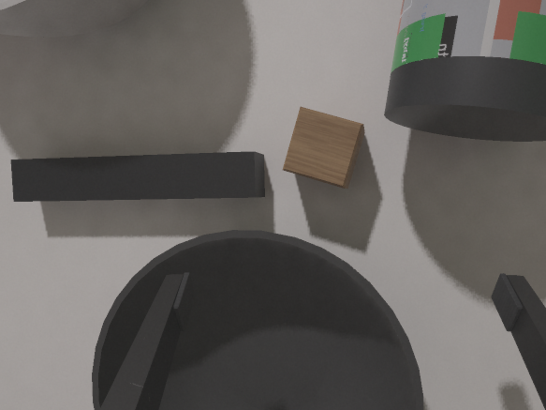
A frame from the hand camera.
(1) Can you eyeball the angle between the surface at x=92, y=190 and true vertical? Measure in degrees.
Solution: 90 degrees.
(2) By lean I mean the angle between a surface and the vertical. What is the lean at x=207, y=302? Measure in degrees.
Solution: 57 degrees.
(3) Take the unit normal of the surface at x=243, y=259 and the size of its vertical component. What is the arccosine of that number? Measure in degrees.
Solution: 46 degrees.
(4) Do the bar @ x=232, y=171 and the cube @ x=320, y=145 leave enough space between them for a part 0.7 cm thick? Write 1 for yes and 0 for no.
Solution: 1
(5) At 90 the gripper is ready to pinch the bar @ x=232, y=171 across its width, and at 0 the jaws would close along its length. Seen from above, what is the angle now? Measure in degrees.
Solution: 1 degree.
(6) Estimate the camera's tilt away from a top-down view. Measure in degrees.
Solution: 14 degrees.
